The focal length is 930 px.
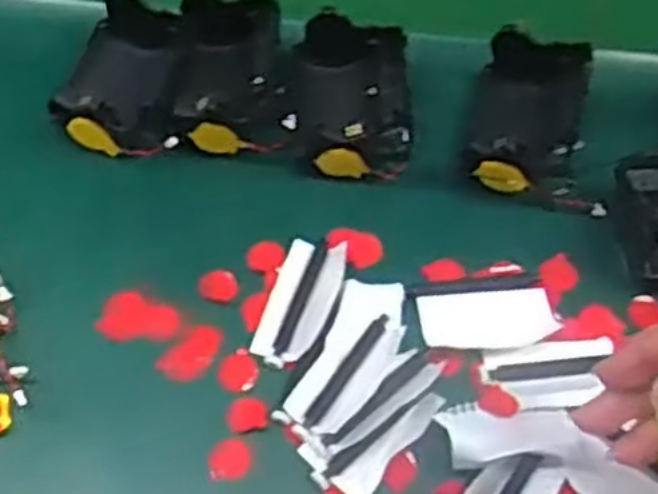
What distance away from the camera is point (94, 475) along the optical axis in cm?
35.7

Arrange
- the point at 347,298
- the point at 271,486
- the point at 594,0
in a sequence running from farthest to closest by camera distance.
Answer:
the point at 594,0 → the point at 347,298 → the point at 271,486

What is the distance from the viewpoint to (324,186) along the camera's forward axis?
42.9 centimetres

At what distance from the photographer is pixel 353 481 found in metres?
0.361

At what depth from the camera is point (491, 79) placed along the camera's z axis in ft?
1.493

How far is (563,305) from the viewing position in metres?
0.409

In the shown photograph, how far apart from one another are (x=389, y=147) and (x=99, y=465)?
0.621 feet

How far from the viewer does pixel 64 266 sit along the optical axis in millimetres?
401

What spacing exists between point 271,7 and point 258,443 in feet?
0.671

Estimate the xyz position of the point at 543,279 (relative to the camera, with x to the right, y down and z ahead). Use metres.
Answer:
(0.094, 0.014, 0.412)

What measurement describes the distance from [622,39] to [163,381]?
13.31 inches

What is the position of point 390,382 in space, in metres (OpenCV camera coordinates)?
(0.025, 0.054, 0.376)

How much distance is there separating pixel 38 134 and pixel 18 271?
71 millimetres

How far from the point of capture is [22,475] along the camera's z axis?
355 mm

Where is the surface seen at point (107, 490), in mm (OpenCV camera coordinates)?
(-85, 94, 355)

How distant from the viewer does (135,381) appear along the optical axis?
1.236 feet

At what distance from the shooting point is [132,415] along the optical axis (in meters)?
0.370

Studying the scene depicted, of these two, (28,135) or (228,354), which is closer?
(228,354)

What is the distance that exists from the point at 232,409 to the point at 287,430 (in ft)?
0.078

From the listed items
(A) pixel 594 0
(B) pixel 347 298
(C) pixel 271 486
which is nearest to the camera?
(C) pixel 271 486

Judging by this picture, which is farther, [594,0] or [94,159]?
[594,0]

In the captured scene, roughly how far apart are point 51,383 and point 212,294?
0.076 metres

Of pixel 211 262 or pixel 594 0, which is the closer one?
pixel 211 262
